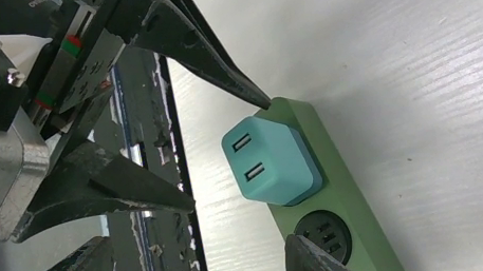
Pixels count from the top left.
If someone wants the gripper to back off from the green power strip, which way, left or right, should they move it in the camera's view? Answer: left
Hit the green power strip from its left side, as seen in the image: would it move toward the picture's middle? Answer: no
